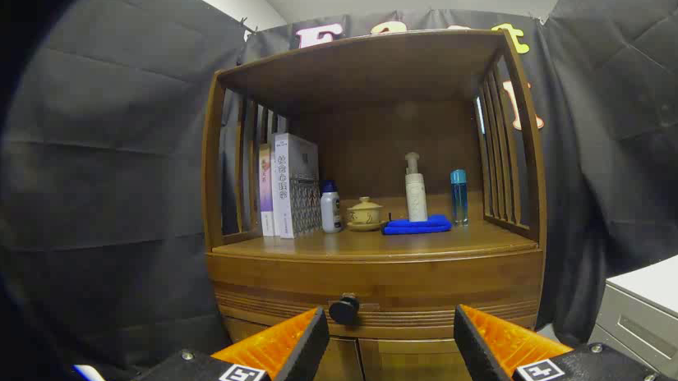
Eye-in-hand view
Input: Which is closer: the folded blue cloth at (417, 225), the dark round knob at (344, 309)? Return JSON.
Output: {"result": "dark round knob"}
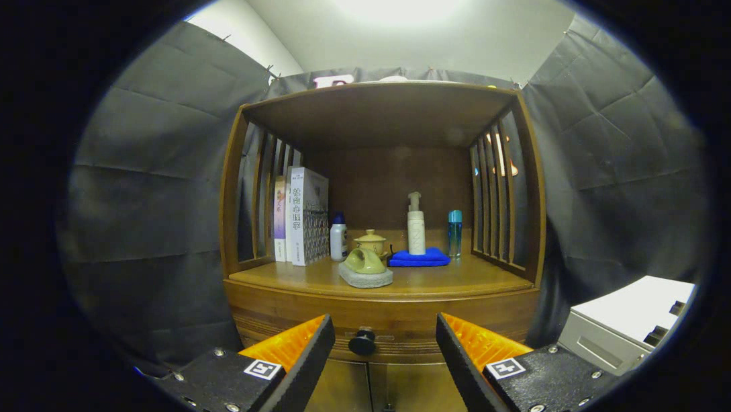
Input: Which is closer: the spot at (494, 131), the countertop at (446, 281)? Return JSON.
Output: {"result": "countertop at (446, 281)"}
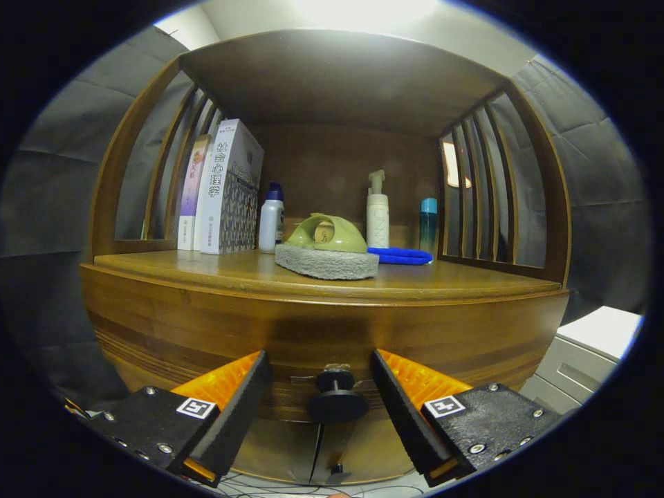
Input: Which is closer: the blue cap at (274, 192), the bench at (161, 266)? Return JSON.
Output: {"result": "bench"}
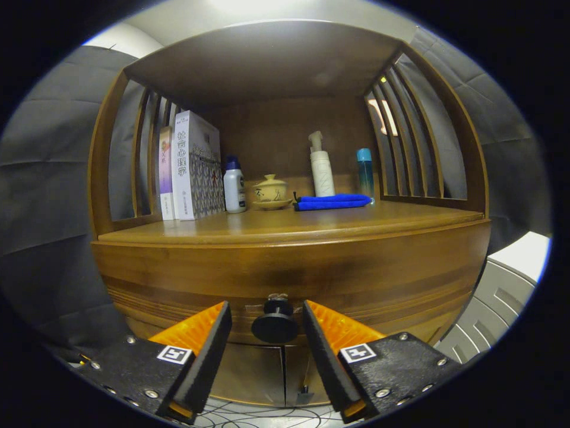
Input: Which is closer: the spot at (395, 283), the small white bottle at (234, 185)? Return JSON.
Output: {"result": "spot at (395, 283)"}
